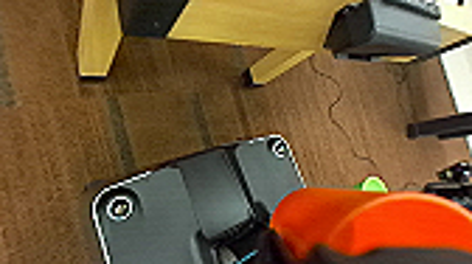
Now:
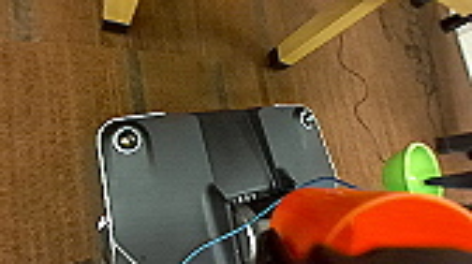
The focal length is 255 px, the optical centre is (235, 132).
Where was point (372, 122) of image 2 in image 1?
[345, 120]
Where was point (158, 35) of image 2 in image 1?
[135, 75]
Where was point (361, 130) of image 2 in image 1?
[335, 131]
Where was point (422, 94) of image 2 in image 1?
[393, 83]
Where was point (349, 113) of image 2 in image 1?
[324, 117]
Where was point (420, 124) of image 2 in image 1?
[391, 114]
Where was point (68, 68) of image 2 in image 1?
[53, 125]
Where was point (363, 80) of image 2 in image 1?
[336, 81]
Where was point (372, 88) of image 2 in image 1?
[345, 87]
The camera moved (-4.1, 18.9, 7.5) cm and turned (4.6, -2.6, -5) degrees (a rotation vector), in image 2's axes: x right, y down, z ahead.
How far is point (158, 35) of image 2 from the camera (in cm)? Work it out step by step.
Same point in image 1: (135, 75)
Lens distortion: small
With the camera's turn undone = (135, 75) rotated by (-4.6, 2.6, 5) degrees = (154, 89)
Parallax in y = 89 - 35 = 54 px
Pixels from centre = 89 - 132 = -43 px
Depth = (focal length * move down - pixels from centre * move ahead) / parallax = (255 * 18.9 - (-43) * 7.5) / 54 = (4819.5 - (-322.5)) / 54 = 5142 / 54 = 95.2 cm
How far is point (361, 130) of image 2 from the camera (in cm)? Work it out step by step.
Same point in image 1: (335, 131)
Lens distortion: small
With the camera's turn undone = (335, 131) rotated by (-4.6, 2.6, 5) degrees = (348, 161)
Parallax in y = 161 - 130 = 31 px
Pixels from centre = 161 - 132 = 29 px
Depth = (focal length * move down - pixels from centre * move ahead) / parallax = (255 * 18.9 - 29 * 7.5) / 31 = (4819.5 - 217.5) / 31 = 4602 / 31 = 148.5 cm
